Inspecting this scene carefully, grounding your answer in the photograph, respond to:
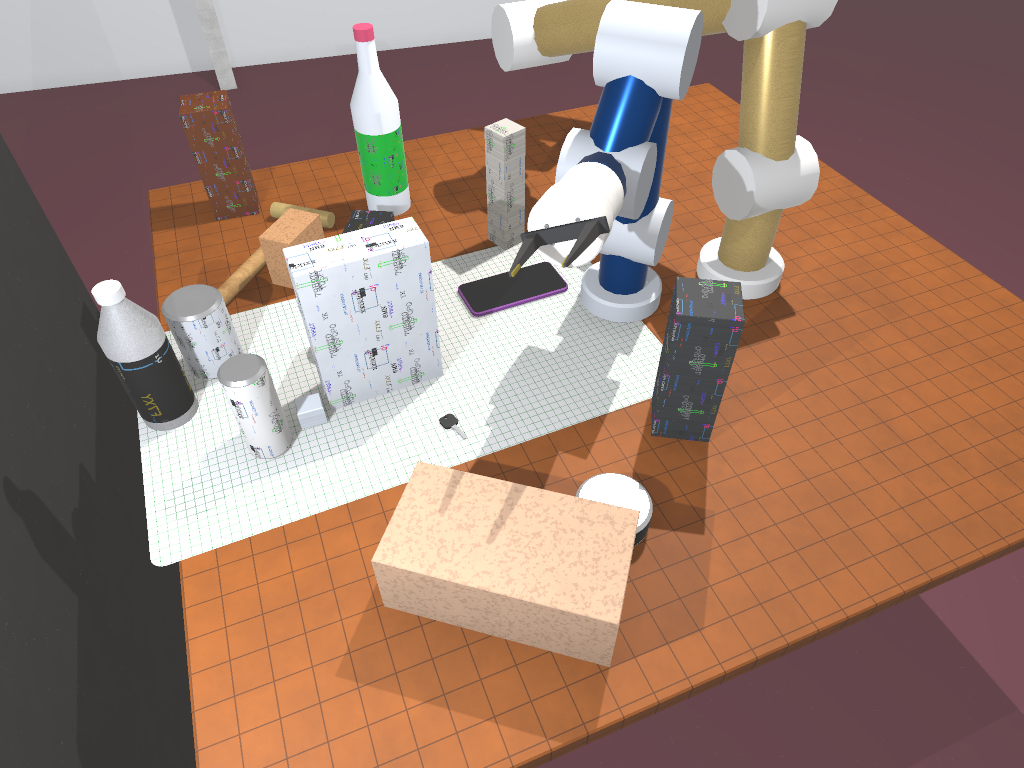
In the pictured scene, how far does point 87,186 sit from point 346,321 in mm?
2508

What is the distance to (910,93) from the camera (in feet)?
10.753

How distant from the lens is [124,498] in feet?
4.078

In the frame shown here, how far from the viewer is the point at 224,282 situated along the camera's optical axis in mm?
1066

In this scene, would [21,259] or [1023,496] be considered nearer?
[1023,496]

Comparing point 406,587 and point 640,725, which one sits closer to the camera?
point 406,587

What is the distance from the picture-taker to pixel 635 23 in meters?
0.750

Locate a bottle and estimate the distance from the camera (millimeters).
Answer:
(378, 130), 1119 millimeters

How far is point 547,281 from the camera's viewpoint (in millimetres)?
1088

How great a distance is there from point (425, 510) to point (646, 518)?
0.782 ft

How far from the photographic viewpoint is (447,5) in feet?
11.859

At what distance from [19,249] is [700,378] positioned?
3.410ft

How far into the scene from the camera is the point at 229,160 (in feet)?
3.810

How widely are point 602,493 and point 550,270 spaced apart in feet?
1.463

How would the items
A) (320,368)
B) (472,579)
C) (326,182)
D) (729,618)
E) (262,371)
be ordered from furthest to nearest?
(326,182), (320,368), (262,371), (729,618), (472,579)

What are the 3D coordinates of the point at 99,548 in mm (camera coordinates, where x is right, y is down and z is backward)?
(-619, 247, -1056)

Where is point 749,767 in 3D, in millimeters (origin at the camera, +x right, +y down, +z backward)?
(436, 704, -1294)

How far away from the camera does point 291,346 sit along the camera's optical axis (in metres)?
1.000
